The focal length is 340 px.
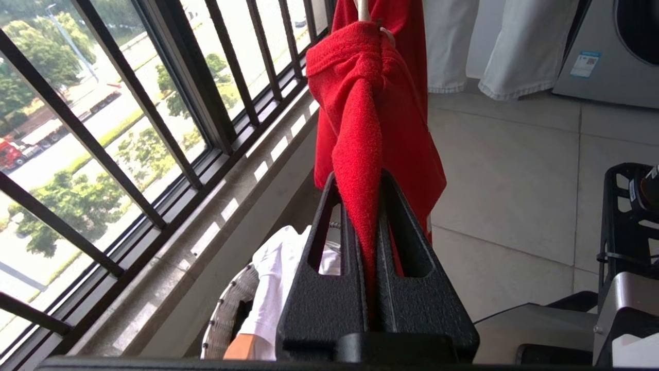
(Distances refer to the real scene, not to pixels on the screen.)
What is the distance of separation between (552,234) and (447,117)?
65.2cm

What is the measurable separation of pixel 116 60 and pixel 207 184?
34.0 cm

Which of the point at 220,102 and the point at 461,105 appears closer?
the point at 220,102

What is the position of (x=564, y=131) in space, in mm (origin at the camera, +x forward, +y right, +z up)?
(1322, 931, 232)

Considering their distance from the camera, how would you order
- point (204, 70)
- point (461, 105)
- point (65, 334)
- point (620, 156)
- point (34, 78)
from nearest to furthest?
point (34, 78)
point (65, 334)
point (204, 70)
point (620, 156)
point (461, 105)

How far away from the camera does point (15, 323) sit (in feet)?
1.968

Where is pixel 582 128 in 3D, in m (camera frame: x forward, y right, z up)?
(1.319, 1.002, 0.242)

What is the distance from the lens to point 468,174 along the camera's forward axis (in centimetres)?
122.6

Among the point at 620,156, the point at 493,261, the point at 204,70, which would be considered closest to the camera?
the point at 204,70

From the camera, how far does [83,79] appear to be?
0.578 metres

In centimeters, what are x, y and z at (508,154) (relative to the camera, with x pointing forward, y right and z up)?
(127.1, 68.0, 13.2)

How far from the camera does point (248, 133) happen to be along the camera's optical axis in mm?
965

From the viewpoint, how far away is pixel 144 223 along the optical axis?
79.7 centimetres

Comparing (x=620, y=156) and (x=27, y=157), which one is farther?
(x=620, y=156)

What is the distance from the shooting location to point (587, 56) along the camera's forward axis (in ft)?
4.316

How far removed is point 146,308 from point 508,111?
1.504 meters

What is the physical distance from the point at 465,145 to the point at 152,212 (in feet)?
3.696

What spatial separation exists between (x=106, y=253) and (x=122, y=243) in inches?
1.48

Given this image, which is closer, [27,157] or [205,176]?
[27,157]

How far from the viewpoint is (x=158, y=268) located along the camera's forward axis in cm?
77.0

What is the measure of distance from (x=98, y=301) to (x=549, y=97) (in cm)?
176.0

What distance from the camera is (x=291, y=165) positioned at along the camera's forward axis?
39.98 inches

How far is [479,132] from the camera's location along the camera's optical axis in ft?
4.514
